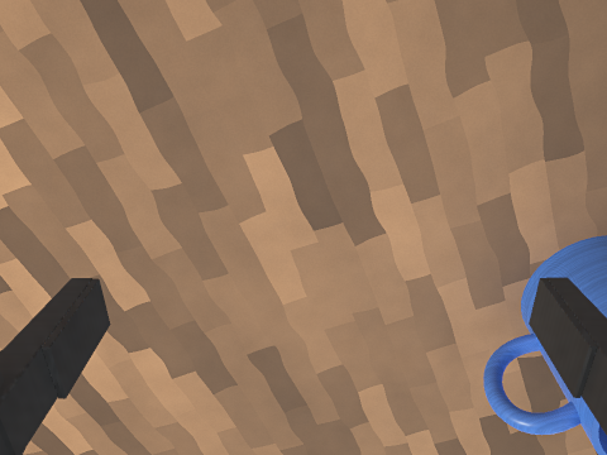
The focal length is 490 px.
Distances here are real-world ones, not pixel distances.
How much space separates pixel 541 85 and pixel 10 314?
319mm

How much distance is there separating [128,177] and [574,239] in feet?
0.79

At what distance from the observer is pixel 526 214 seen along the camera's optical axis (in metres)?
0.26

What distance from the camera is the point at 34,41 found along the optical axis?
222 millimetres

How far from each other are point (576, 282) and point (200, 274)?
202 millimetres

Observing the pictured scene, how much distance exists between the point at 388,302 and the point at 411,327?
0.03 meters

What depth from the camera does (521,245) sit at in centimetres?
26.7

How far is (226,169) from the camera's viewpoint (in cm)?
25.0

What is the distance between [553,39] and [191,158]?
0.18 m

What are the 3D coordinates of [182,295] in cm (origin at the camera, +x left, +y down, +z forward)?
(7.1, 4.0, 29.0)

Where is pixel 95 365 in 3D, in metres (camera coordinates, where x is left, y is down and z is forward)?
(0.134, 0.089, 0.319)

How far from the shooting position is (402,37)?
217 mm

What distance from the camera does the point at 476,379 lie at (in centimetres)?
31.8

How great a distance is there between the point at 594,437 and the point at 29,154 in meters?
0.30

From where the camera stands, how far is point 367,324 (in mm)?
297

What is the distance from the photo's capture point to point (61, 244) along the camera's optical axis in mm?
275

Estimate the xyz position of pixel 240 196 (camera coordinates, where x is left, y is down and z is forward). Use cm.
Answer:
(3.3, -1.6, 25.7)

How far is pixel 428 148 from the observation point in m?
0.24
